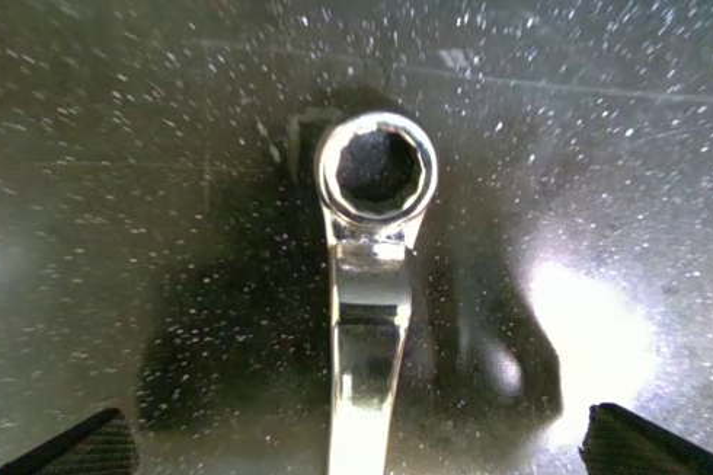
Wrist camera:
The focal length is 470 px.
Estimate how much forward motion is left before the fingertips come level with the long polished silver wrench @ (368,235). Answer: 13 mm
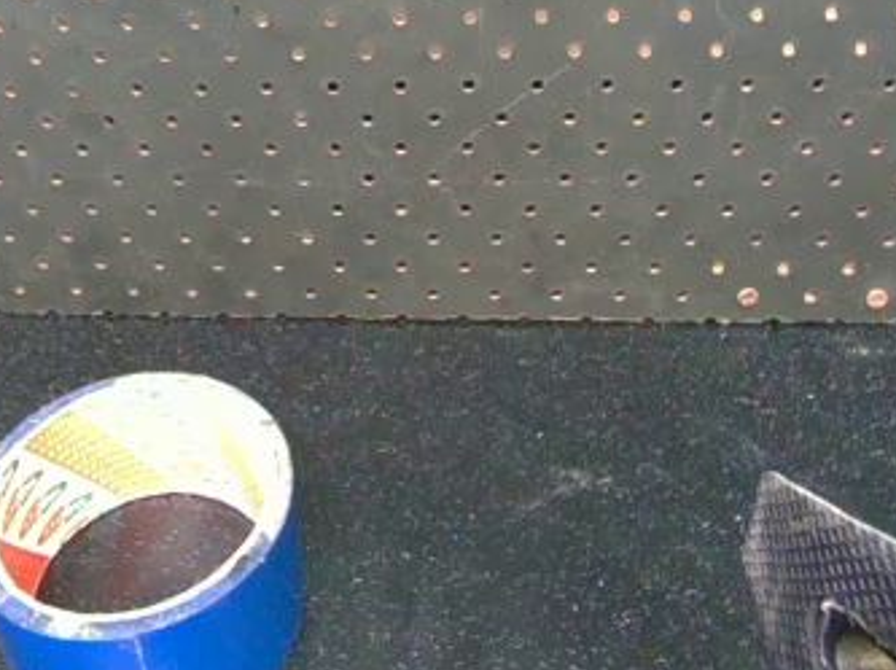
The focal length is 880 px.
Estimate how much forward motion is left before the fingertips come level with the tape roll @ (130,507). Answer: 141 mm
